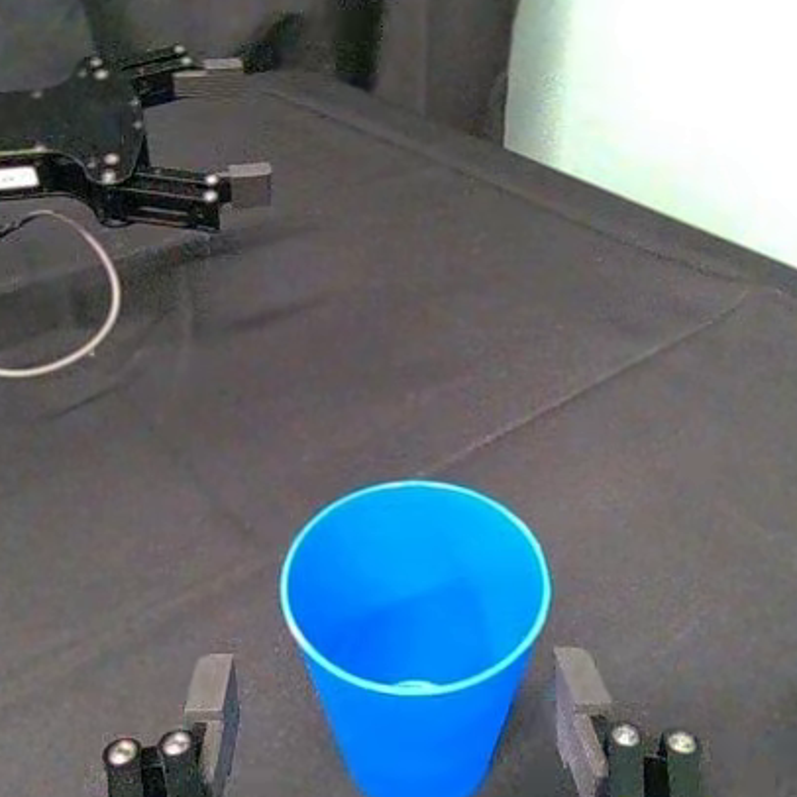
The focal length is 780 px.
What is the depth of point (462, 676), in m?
0.245
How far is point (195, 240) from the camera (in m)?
0.515
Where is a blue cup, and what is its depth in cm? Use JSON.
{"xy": [417, 580], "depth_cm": 22.7}
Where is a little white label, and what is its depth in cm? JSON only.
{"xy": [10, 177], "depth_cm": 32.8}
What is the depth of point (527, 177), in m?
0.552
